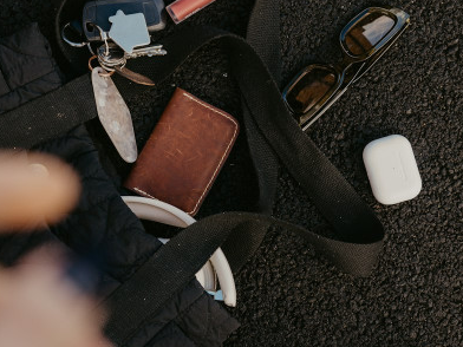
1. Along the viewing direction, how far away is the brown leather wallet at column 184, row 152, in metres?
0.722 metres
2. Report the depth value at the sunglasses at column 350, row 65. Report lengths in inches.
28.9 inches
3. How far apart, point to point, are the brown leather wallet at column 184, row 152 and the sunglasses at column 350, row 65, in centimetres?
14.9 centimetres
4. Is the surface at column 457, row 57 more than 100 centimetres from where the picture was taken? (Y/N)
N
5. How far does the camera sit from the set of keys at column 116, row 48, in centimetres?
71.1 centimetres
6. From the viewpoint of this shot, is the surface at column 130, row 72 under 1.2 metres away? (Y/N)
Y
